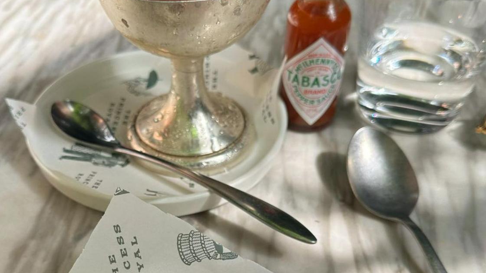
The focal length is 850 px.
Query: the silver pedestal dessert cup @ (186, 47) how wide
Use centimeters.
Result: 8.7 centimeters.
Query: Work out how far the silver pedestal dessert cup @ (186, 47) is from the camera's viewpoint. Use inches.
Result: 16.5 inches.
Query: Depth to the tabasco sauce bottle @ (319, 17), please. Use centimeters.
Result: 44.7 centimeters.
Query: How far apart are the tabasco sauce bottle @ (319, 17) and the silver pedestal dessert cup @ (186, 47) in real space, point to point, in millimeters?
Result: 77 millimeters.
